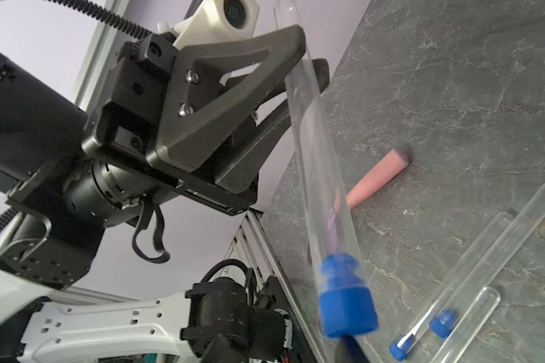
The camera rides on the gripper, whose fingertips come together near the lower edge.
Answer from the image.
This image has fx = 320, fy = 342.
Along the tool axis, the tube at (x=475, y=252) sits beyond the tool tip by 6.3 inches.
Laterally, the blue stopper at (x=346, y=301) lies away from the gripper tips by 0.7 inches right.
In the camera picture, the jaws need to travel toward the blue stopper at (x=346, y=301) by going up.
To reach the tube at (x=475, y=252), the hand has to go right.
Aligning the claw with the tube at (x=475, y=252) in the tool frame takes 6.6 inches right and 3.6 inches down.
